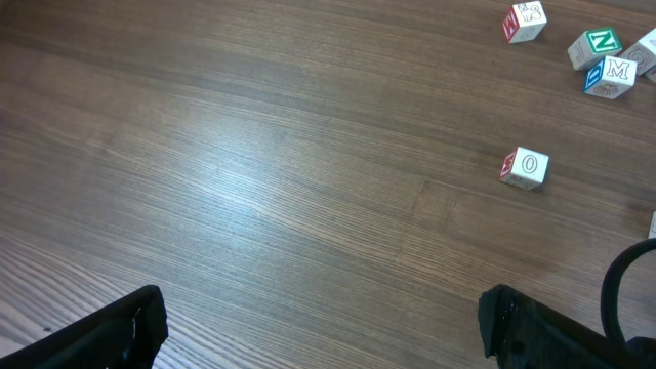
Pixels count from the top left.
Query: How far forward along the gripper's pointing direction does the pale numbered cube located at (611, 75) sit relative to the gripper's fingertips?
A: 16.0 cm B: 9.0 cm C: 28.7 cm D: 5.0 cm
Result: C
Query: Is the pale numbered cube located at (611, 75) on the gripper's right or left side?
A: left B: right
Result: B
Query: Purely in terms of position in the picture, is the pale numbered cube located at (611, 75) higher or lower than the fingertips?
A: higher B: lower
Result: A
